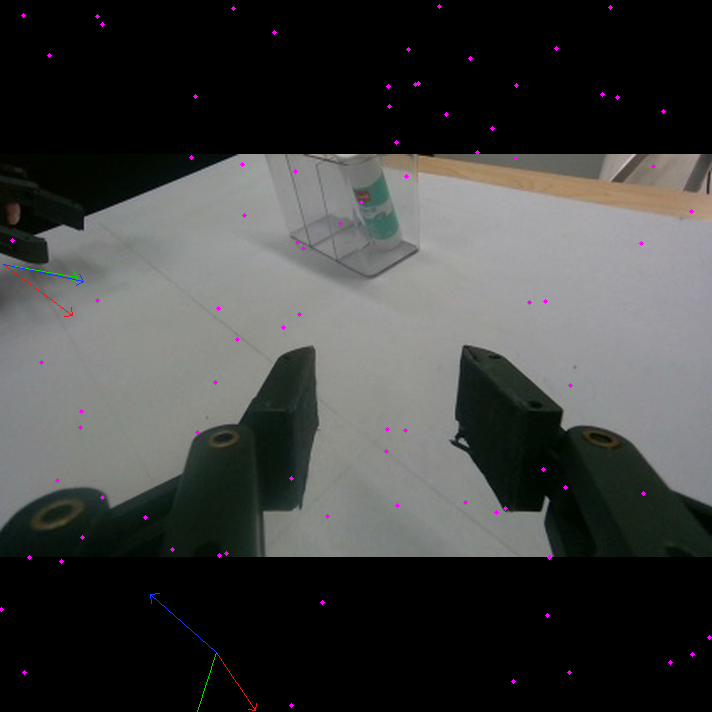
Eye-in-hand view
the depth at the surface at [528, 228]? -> around 311mm
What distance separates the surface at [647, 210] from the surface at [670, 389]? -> around 241mm
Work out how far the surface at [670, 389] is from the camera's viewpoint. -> around 181mm
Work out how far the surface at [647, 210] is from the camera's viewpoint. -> around 333mm
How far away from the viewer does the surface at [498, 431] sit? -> around 80mm
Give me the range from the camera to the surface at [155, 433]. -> around 212mm
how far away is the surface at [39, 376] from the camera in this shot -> around 266mm
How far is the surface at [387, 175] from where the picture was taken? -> around 267mm
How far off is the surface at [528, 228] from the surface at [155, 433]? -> around 322mm
